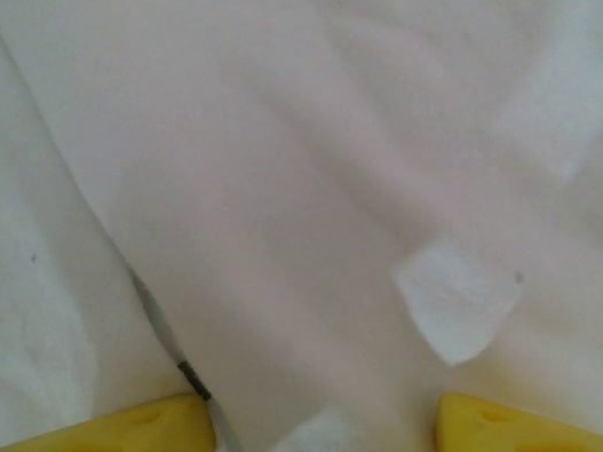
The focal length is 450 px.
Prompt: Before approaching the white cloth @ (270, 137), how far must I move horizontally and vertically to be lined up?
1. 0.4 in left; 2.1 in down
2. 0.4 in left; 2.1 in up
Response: 2

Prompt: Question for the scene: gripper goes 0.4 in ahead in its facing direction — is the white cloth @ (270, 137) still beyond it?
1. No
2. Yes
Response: 2

